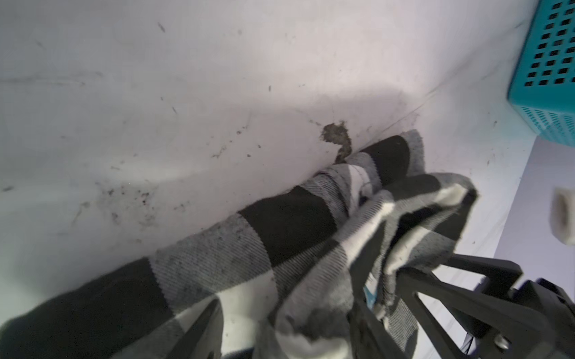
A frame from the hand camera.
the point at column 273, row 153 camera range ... 12.7cm.
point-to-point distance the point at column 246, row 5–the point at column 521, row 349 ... 22.4cm.
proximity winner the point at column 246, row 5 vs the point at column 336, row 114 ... The point at column 246, row 5.
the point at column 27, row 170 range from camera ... 7.7cm.
